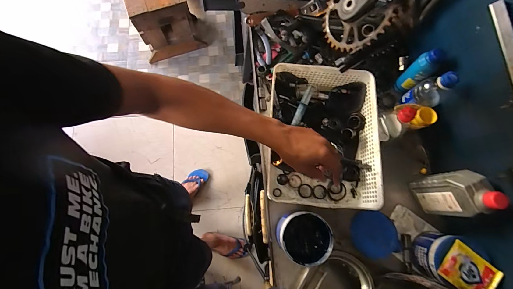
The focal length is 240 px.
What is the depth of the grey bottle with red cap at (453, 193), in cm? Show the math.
Edges: (420, 206), (504, 193)
Physical span ≈ 17.7 cm
Apparent span = √((504 - 420)² + (206 - 193)²) = 85 px
Distance = focal length × physical span / apparent span = 240 × 17.7 / 85 = 50.0 cm
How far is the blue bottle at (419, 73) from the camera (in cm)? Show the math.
Edges: (399, 92), (441, 50)
Physical span ≈ 14.3 cm
Apparent span = √((441 - 399)² + (92 - 50)²) = 59 px
Distance = focal length × physical span / apparent span = 240 × 14.3 / 59 = 58.2 cm
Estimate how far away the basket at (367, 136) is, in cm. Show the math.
Edges: (323, 65), (323, 208)
Physical span ≈ 34.3 cm
Apparent span = 208 - 65 = 143 px
Distance = focal length × physical span / apparent span = 240 × 34.3 / 143 = 57.6 cm
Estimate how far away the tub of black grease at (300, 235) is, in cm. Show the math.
Edges: (276, 238), (333, 238)
Physical span ≈ 12.2 cm
Apparent span = 333 - 276 = 57 px
Distance = focal length × physical span / apparent span = 240 × 12.2 / 57 = 51.4 cm
